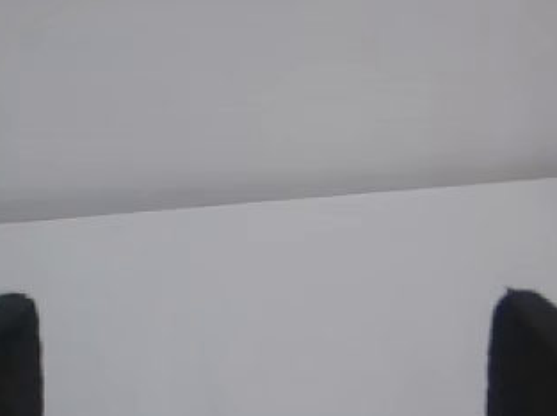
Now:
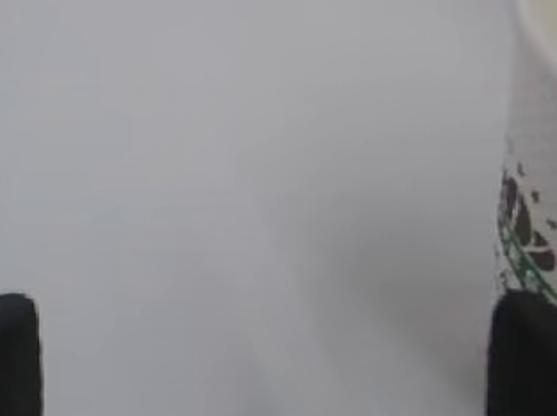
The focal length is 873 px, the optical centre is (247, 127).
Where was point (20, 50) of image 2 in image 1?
out of view
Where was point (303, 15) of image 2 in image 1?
out of view
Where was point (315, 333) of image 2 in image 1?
out of view
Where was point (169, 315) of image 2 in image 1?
out of view
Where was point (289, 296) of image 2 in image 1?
out of view
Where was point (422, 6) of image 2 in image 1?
out of view
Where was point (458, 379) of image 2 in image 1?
out of view
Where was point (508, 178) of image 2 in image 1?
out of view
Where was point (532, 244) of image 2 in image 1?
out of view
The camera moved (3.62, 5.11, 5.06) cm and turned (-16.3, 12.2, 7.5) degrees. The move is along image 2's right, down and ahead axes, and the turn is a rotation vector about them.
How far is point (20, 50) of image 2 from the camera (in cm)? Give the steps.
Match in image 1: out of view, so can't triangulate
Depth: about 31.3 cm
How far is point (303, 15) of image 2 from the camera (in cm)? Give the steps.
Match in image 1: out of view, so can't triangulate
Depth: about 32.9 cm
